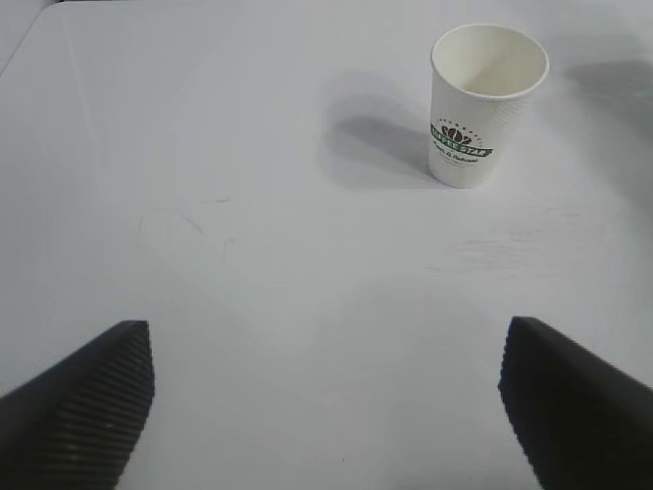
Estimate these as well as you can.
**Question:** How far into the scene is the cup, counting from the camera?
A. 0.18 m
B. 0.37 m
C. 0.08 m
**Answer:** B

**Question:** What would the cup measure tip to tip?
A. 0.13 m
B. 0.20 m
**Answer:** A

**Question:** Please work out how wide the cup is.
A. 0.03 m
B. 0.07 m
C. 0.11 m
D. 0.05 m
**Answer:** B

